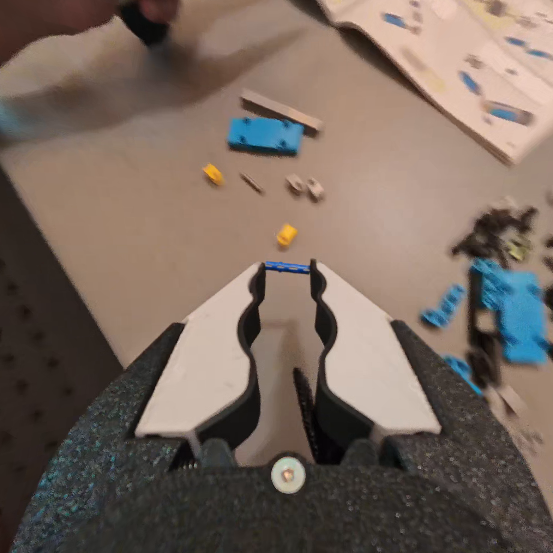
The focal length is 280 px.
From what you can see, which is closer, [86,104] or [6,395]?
[6,395]

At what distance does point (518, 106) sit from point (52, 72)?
0.393m

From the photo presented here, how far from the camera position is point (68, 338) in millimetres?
197

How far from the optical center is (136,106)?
261 millimetres

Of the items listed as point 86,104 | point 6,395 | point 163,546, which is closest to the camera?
point 163,546

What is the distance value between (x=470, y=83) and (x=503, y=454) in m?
0.268

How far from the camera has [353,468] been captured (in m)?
0.049

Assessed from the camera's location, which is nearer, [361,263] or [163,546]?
[163,546]

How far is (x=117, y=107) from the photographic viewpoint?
263 mm

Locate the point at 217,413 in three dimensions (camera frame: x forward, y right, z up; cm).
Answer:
(6.5, -1.3, -3.2)

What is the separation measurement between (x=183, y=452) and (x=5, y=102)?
0.366 metres

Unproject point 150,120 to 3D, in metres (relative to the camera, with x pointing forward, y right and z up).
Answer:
(0.255, -0.104, 0.129)

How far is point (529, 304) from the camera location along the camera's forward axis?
170mm

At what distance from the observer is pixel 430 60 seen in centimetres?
22.5

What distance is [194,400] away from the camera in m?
0.069

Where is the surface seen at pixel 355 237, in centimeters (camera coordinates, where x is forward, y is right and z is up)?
(20.6, 5.9, 2.7)

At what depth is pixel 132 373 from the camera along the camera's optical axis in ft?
0.252

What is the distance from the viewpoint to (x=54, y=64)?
11.18 inches

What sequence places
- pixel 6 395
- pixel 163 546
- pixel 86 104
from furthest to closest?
pixel 86 104 → pixel 6 395 → pixel 163 546

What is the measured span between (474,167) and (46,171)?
341mm

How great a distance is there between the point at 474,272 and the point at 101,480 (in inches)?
8.49

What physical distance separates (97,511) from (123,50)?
34.8cm
